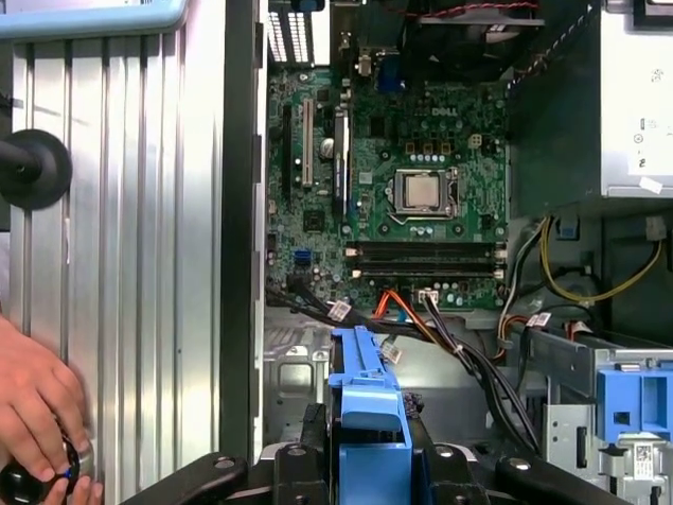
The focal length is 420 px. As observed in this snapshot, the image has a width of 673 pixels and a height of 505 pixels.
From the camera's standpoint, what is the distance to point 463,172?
0.428 m

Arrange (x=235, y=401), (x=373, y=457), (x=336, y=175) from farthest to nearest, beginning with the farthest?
(x=336, y=175) > (x=235, y=401) > (x=373, y=457)

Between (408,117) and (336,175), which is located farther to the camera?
(408,117)

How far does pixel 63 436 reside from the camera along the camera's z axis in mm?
403

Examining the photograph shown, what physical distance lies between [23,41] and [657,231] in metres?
0.632

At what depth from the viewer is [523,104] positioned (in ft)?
1.352

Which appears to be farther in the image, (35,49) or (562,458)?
(35,49)

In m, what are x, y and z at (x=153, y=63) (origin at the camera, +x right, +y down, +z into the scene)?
(-0.194, -0.201, 0.443)

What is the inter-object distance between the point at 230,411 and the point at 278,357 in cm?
4.5

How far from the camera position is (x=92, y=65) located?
443 millimetres

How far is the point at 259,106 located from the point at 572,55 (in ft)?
0.810

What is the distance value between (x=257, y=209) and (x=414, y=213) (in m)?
0.199

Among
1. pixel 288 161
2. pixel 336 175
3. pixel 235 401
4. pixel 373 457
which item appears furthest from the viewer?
pixel 288 161

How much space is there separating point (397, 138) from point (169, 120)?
0.790 ft

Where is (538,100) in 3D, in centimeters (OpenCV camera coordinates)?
(18.4, -13.8, 37.8)

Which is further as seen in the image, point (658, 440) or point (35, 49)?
point (35, 49)

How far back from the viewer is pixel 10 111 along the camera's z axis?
1.461 ft

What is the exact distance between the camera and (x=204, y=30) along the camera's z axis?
0.444 metres

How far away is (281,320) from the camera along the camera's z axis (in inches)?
16.80

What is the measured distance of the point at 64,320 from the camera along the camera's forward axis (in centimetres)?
43.9

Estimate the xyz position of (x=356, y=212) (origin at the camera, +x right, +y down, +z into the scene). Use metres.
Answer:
(0.020, -0.040, 0.425)

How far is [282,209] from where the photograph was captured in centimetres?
42.3

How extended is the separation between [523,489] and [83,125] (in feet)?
1.644
